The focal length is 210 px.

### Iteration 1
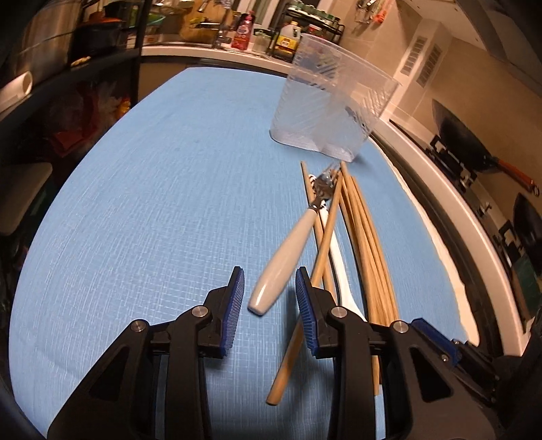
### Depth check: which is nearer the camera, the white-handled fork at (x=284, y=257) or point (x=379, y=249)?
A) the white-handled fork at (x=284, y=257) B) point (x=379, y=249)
A)


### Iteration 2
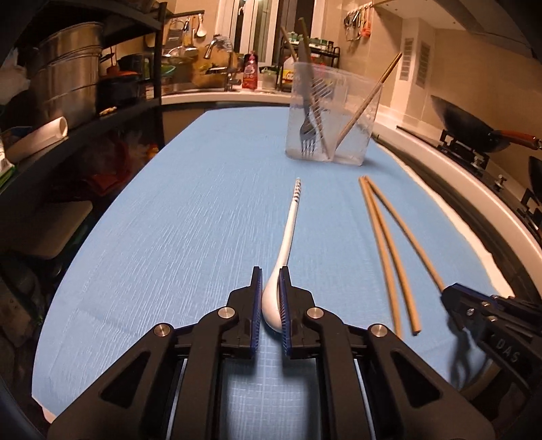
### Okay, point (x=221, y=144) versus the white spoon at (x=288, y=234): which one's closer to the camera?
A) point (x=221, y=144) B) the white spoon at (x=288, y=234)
B)

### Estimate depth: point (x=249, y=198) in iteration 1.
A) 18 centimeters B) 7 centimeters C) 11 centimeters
A)

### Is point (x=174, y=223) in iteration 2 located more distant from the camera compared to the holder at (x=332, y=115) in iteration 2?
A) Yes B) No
B)

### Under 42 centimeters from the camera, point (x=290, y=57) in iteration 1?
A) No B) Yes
A)

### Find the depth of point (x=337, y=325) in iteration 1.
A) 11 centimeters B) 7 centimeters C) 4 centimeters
B)

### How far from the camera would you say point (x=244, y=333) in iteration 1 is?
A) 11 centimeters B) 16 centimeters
A)

